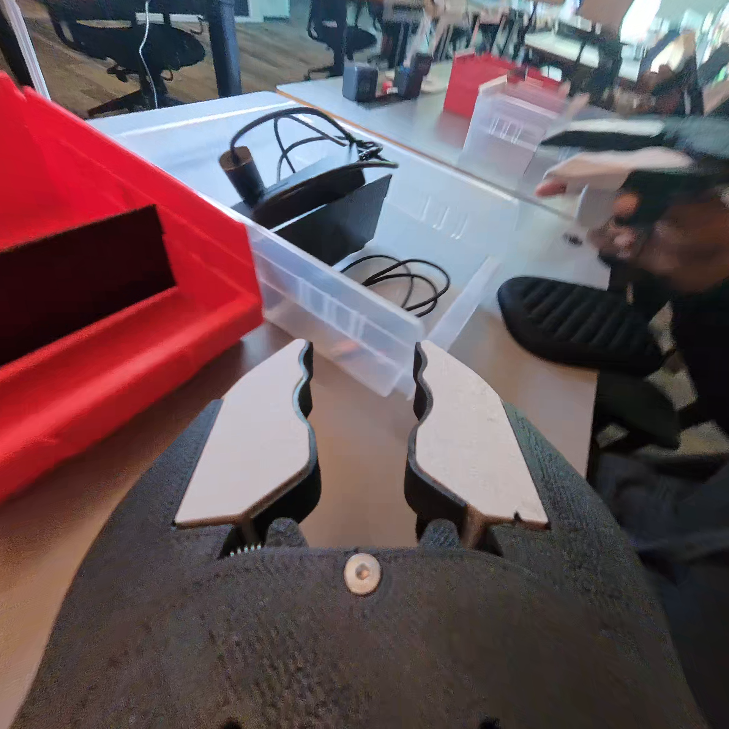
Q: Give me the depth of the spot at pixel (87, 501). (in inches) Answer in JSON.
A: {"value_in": 7}
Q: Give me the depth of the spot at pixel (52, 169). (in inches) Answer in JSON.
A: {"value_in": 11}
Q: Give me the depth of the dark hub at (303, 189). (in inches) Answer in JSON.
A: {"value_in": 10}
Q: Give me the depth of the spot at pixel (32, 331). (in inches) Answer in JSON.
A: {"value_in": 8}
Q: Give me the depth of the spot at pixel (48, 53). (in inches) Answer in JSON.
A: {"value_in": 94}
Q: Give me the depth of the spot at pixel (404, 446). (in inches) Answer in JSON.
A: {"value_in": 9}
